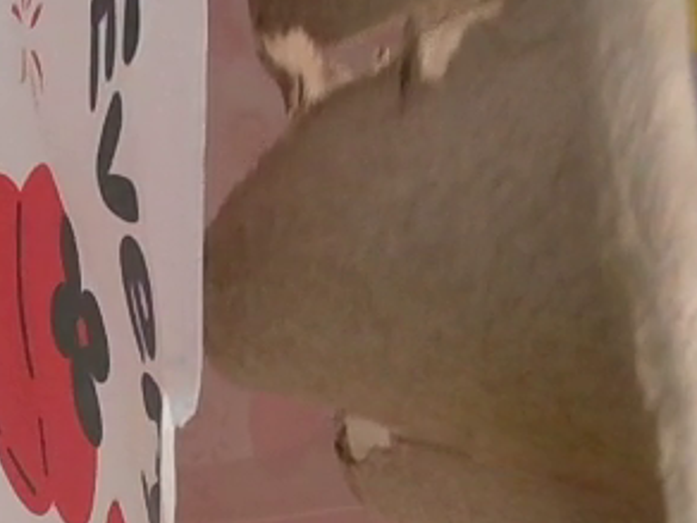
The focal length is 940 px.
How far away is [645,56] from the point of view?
67mm

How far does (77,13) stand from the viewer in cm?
10.0

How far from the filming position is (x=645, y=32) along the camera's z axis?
6.8 cm

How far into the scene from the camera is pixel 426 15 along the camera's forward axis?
0.080 metres
